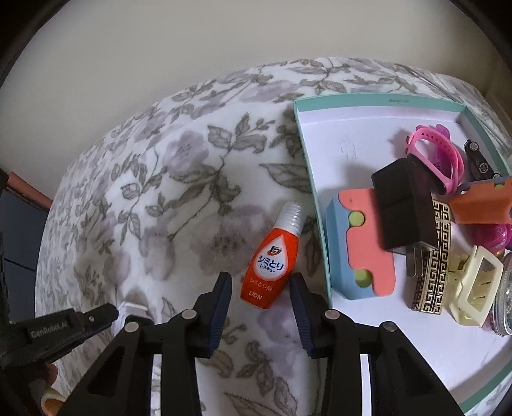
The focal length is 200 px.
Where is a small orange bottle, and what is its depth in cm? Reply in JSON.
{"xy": [271, 266], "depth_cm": 11.5}
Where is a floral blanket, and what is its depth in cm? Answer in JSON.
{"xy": [175, 200], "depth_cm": 18.5}
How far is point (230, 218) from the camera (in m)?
0.159
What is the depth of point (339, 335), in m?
0.060
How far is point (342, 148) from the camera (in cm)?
14.9
